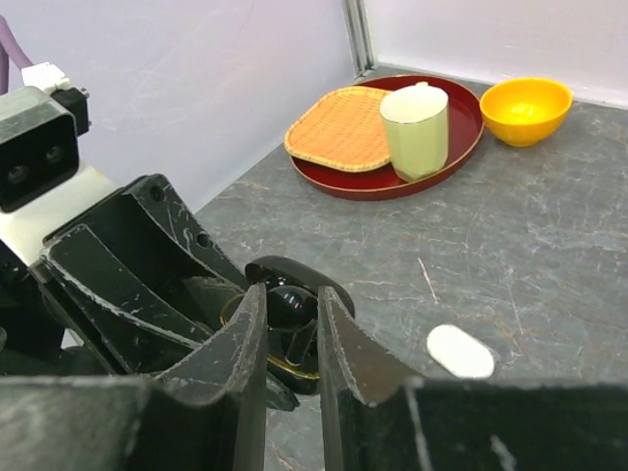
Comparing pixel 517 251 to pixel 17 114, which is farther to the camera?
pixel 517 251

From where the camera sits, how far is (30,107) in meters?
0.18

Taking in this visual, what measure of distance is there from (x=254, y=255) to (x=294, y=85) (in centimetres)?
39.9

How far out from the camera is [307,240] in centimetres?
60.7

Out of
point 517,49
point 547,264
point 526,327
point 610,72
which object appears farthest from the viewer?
point 517,49

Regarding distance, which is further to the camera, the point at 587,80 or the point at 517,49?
the point at 517,49

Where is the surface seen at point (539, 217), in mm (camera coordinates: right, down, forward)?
(267, -21, 539)

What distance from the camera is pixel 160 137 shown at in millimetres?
703

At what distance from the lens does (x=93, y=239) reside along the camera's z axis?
192 mm

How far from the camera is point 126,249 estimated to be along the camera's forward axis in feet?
0.71

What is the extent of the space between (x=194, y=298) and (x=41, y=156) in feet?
0.32

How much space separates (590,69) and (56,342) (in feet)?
2.48

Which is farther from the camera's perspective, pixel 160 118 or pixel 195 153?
pixel 195 153

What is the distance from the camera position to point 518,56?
0.73 m

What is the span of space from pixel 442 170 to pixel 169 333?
484 millimetres

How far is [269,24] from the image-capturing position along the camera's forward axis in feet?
2.51

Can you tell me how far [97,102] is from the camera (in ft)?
2.02

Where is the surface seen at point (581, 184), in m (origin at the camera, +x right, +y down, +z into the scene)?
(0.329, -0.063, 0.557)

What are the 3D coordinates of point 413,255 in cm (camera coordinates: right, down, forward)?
(12.0, 2.4, 54.6)

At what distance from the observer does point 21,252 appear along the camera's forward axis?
7.67 inches

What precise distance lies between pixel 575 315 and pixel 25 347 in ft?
1.55

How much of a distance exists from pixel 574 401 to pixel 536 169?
0.63m

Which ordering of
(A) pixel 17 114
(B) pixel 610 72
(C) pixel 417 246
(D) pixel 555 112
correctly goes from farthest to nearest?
1. (B) pixel 610 72
2. (D) pixel 555 112
3. (C) pixel 417 246
4. (A) pixel 17 114
